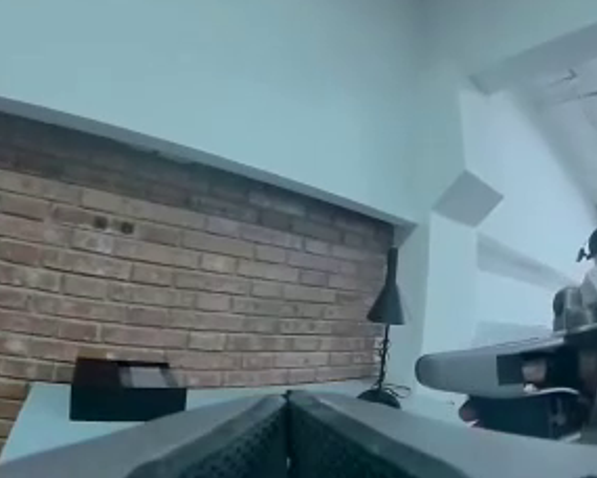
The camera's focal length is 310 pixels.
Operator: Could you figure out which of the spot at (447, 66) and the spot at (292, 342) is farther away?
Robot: I'd go with the spot at (447, 66).
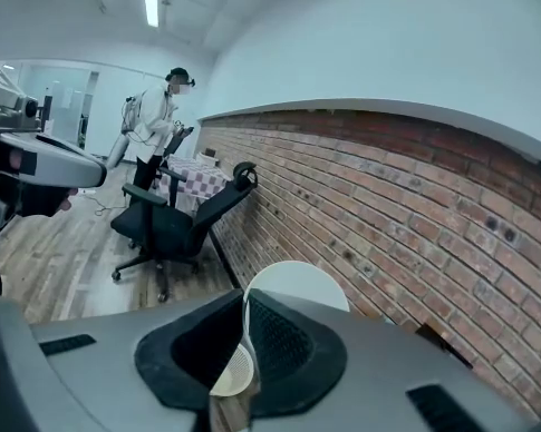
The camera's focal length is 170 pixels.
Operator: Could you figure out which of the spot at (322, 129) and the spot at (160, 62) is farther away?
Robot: I'd go with the spot at (160, 62).
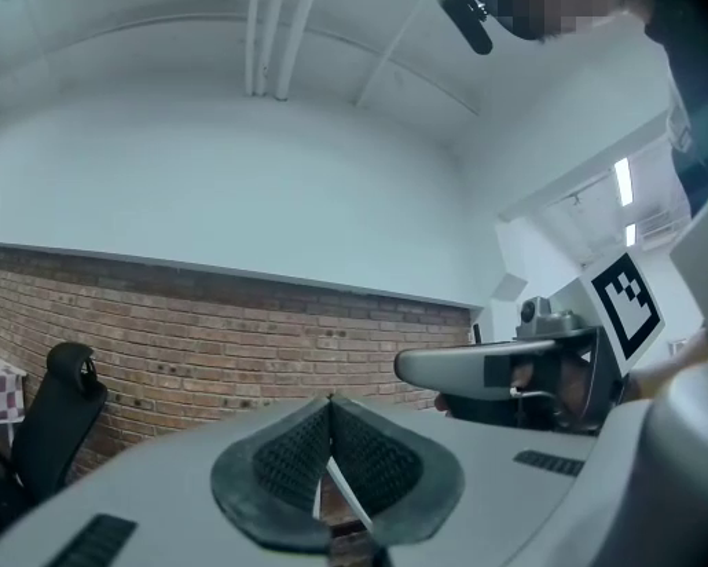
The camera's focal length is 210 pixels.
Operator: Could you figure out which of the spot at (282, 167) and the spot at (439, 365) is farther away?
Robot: I'd go with the spot at (282, 167).
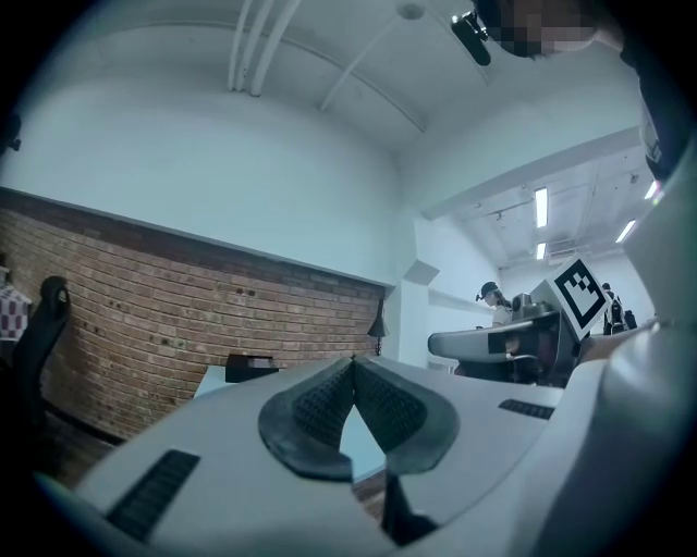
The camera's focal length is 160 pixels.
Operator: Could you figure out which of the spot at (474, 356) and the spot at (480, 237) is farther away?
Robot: I'd go with the spot at (480, 237).
